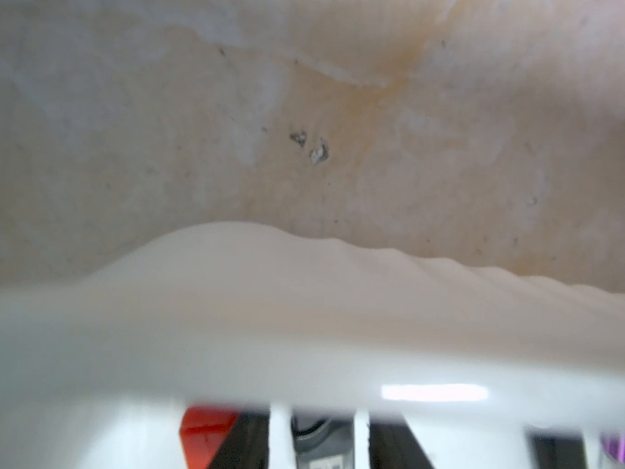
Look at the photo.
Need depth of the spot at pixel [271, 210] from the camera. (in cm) approximately 8.5 centimeters
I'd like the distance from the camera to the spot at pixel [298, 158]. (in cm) approximately 8.2 centimeters
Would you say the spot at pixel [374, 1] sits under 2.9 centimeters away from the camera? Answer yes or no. no
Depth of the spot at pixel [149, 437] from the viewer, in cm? approximately 10.4 centimeters
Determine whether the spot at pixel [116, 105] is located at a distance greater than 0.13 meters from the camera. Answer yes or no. no
